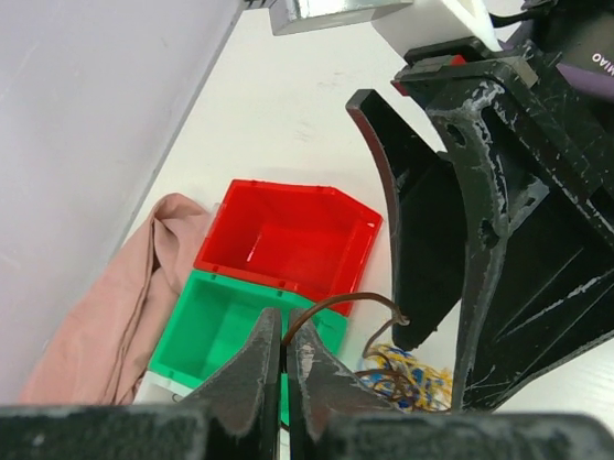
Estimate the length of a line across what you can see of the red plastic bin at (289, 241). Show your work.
Real size ≈ 18.2 cm
Edges: (217, 215), (367, 256)
Apparent size = √((367 − 217)² + (256 − 215)²) = 156 px
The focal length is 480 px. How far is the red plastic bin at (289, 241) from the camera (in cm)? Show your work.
Depth = focal length × real size ÷ apparent size = 480 × 18.2 ÷ 156 = 56.0 cm
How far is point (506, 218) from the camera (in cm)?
14.1
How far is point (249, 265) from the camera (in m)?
0.606
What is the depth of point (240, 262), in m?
0.601
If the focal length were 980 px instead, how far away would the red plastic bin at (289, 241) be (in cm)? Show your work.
Depth = focal length × real size ÷ apparent size = 980 × 18.2 ÷ 156 = 114.3 cm
